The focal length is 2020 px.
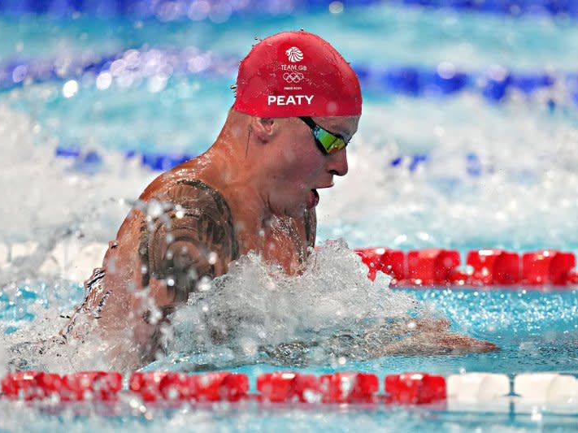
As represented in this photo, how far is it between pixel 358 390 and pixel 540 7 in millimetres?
13484

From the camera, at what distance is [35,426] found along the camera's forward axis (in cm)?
432

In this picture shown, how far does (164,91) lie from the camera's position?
1675 cm

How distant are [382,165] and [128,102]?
2.85 meters

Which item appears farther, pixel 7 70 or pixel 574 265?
pixel 7 70

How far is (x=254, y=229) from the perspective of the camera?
540 cm

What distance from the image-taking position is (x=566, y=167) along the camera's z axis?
14085 millimetres

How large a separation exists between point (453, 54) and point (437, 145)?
170 cm

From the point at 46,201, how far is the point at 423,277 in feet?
11.3

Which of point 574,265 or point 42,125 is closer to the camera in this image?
point 574,265

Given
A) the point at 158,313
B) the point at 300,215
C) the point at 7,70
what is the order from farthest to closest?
the point at 7,70, the point at 300,215, the point at 158,313

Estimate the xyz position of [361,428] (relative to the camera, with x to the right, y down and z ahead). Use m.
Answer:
(0.15, 0.44, 4.17)

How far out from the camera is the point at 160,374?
15.3 feet

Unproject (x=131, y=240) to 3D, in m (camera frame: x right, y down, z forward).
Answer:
(-0.39, 0.06, 4.93)

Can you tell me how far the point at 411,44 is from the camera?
1695 centimetres

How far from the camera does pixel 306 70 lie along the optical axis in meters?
5.34

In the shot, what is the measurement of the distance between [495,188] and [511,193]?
309 mm

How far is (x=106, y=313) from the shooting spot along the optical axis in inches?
201

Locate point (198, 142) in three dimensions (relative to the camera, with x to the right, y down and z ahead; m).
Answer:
(-0.70, -0.57, 15.53)

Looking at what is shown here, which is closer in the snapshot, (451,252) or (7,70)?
(451,252)

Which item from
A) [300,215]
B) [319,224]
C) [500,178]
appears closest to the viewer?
[300,215]

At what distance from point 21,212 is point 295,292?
19.7 feet

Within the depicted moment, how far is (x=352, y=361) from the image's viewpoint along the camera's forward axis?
206 inches
